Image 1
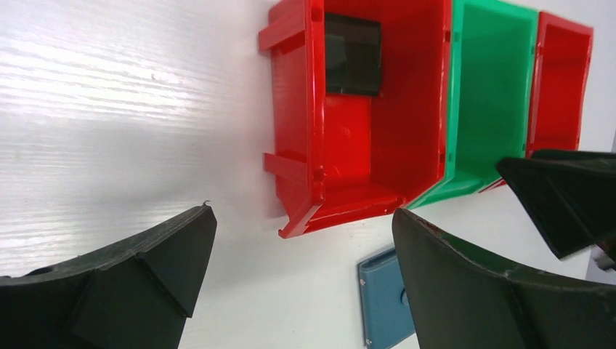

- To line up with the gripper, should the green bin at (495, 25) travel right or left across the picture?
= left
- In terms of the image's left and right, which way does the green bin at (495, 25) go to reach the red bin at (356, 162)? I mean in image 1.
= left
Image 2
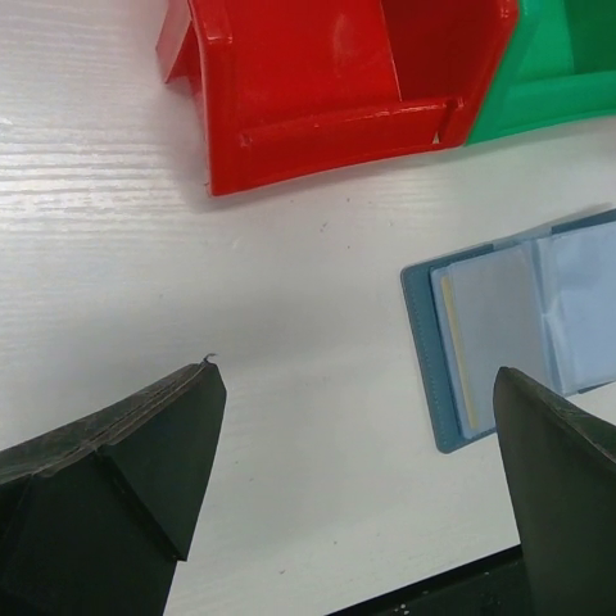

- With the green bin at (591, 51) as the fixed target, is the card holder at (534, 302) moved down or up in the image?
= up
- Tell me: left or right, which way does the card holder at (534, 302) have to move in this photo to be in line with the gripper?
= left
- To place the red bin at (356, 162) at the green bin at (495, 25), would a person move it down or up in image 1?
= up
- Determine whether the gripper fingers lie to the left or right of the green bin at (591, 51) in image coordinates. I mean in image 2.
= left
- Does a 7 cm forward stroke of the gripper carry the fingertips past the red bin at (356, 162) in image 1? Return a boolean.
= False
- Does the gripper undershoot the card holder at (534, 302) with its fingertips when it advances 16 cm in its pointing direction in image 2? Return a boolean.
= False
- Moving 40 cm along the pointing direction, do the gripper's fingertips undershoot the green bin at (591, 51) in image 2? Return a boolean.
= False
